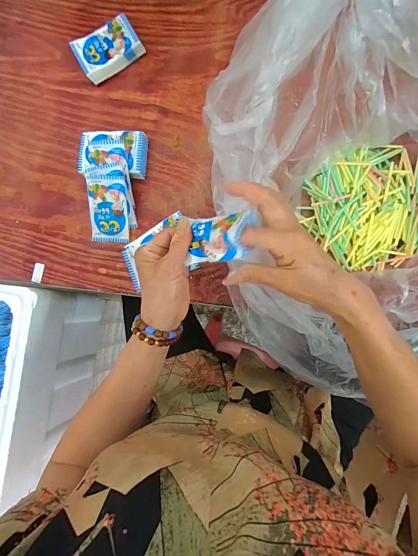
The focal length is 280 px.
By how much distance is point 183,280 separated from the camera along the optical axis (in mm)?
322

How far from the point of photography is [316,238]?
1.374ft

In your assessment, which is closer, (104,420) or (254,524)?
(254,524)

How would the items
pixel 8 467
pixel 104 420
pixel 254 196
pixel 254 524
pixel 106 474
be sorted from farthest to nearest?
pixel 8 467 → pixel 104 420 → pixel 254 196 → pixel 106 474 → pixel 254 524

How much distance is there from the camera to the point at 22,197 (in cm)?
50.7

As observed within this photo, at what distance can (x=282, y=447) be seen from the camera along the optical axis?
1.069 feet

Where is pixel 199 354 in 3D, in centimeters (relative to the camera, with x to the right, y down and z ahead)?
(-1.7, 14.7, 54.6)

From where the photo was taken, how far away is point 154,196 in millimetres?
471

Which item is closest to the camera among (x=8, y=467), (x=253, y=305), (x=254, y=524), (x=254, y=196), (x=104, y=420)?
(x=254, y=524)

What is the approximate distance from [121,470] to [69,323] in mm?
392

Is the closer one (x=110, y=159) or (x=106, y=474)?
(x=106, y=474)

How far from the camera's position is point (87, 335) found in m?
0.62

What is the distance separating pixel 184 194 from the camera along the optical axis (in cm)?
46.2

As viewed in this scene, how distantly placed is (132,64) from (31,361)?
1.757 ft

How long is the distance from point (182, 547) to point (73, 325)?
1.537 feet

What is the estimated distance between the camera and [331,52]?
1.051ft

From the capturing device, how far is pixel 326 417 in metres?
0.46

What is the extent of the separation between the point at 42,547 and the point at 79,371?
1.475 feet

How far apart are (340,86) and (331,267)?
0.23 meters

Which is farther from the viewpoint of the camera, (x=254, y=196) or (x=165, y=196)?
(x=165, y=196)

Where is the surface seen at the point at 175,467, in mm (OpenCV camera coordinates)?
(-28, 157, 236)

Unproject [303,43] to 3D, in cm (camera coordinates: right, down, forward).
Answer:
(9.6, -23.8, 28.8)

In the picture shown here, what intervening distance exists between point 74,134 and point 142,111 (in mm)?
130
